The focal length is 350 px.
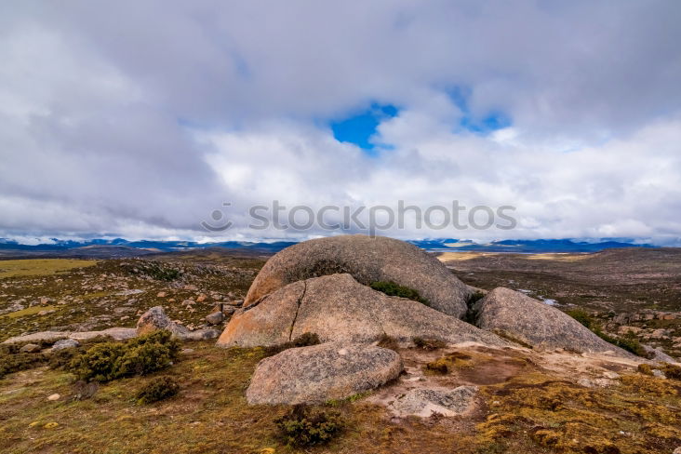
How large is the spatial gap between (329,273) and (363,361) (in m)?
11.7

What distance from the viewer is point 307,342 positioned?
16556 millimetres

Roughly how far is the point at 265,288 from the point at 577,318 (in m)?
22.3

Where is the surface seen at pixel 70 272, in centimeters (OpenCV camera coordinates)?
(-3539, 620, 4817)

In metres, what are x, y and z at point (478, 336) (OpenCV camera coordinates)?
(7.36, 5.86, 17.97)

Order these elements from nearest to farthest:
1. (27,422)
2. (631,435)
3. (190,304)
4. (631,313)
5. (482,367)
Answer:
(631,435)
(27,422)
(482,367)
(190,304)
(631,313)

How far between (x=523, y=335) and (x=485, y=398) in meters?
9.68

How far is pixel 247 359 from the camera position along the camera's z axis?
16431 mm

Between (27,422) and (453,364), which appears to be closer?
(27,422)

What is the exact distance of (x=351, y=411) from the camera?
10791mm

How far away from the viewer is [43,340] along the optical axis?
20621mm

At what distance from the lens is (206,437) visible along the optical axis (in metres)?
9.89

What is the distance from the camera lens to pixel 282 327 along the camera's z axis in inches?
729

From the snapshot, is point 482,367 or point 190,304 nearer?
point 482,367

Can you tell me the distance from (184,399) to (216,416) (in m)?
2.16

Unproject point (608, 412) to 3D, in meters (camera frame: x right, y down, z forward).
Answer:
(8.19, 5.70, 10.17)

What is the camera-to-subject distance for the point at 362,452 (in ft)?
28.3

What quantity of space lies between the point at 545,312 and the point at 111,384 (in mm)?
22146

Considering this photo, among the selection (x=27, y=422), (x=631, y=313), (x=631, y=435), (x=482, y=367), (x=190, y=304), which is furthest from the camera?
(x=631, y=313)

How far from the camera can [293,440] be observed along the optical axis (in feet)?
29.6

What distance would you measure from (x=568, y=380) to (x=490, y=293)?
10.6m

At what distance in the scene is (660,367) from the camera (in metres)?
14.1

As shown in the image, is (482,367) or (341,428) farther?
(482,367)
